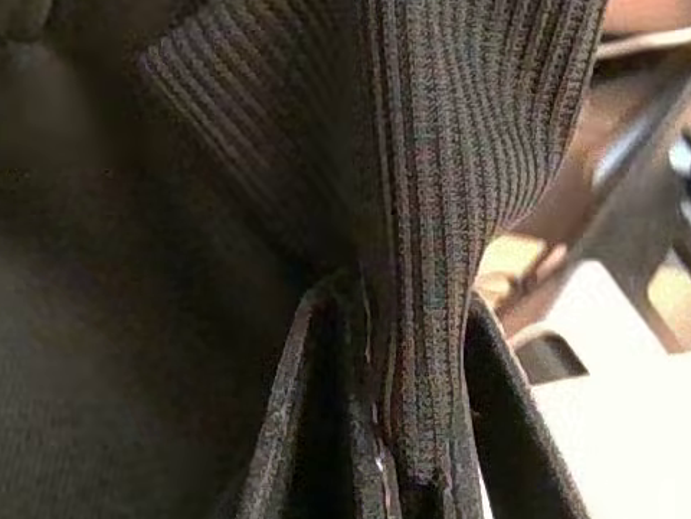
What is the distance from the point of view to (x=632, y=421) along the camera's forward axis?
32.9 cm

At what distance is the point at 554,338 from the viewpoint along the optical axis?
42.6 centimetres

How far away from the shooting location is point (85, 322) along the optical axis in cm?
16.3

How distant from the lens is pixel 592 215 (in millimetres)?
486

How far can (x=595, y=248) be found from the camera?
467 millimetres

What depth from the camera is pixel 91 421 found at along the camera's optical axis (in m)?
0.157

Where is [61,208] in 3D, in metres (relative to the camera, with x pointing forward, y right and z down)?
(0.166, -0.051, -0.009)

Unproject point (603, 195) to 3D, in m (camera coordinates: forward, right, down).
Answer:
(0.497, 0.134, -0.033)

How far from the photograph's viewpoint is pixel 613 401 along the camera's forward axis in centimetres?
33.2

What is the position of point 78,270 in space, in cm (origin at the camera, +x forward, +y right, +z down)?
(16.5, -4.8, 0.2)

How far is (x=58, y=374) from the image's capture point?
0.528ft

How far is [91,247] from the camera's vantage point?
0.541 feet
